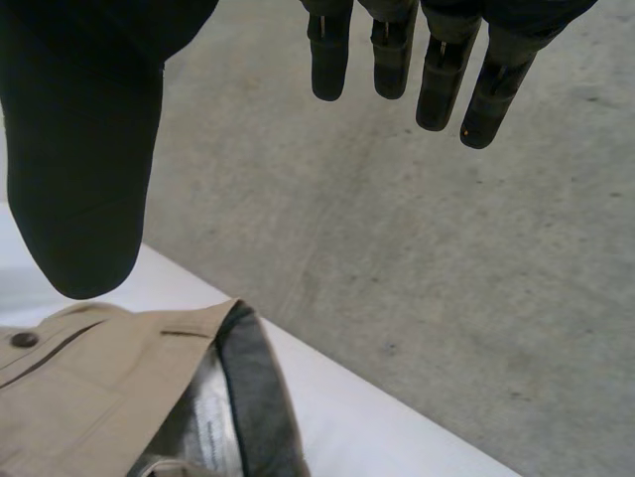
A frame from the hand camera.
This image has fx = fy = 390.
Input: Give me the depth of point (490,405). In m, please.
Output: 0.62
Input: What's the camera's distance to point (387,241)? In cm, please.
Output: 68
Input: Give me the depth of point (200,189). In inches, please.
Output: 32
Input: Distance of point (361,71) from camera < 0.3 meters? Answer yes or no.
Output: no
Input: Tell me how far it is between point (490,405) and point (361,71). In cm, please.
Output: 61
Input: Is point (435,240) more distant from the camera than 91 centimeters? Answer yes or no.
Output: no
